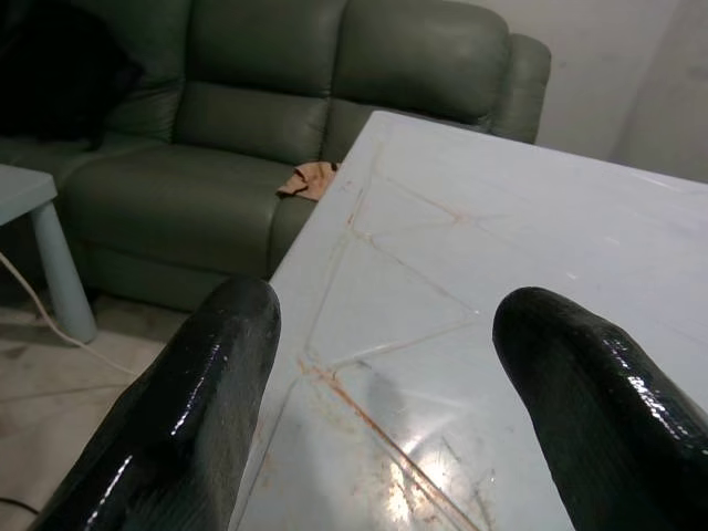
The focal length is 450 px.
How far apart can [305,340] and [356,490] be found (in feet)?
0.278

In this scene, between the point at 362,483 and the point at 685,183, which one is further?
the point at 685,183

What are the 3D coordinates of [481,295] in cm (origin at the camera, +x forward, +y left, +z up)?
(29.9, -8.2, -2.0)

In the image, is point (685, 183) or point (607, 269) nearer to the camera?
point (607, 269)

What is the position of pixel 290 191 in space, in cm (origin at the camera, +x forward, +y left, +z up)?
(109.5, 16.0, 17.9)

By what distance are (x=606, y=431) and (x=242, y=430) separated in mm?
58

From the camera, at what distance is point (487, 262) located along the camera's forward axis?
343 millimetres

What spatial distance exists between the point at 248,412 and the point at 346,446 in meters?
0.112

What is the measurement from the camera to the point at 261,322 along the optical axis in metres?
0.088

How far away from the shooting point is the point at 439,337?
25.3cm

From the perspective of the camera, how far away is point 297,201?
1.073 meters

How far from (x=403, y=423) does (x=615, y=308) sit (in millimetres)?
202

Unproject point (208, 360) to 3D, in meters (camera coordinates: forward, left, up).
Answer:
(0.067, 0.022, -0.014)

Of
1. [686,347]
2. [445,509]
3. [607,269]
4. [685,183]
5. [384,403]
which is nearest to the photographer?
[445,509]

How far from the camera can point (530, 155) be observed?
0.698 m

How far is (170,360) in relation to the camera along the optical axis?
0.222 ft

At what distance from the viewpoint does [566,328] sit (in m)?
0.080

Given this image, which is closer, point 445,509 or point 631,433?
point 631,433

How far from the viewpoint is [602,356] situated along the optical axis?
0.070 m

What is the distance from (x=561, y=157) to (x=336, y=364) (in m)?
0.634

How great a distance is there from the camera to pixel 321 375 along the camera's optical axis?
0.702ft

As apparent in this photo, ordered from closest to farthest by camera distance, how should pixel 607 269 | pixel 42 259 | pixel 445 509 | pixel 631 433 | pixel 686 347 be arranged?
pixel 631 433 < pixel 445 509 < pixel 686 347 < pixel 607 269 < pixel 42 259

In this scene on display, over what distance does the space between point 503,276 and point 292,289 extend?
0.157 m
